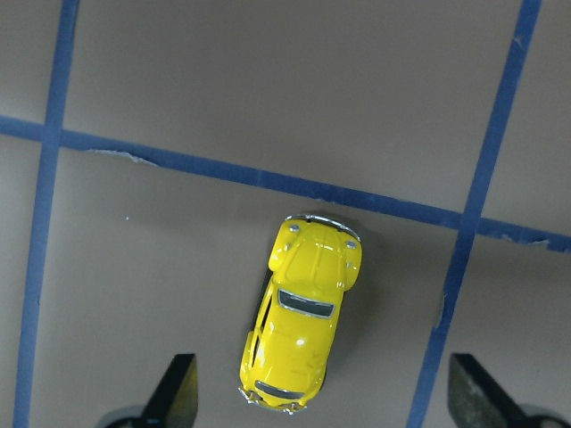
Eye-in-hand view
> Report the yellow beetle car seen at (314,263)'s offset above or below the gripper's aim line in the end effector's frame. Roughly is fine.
That's 3cm up, gripper frame.
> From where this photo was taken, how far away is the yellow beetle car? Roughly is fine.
21cm, roughly.
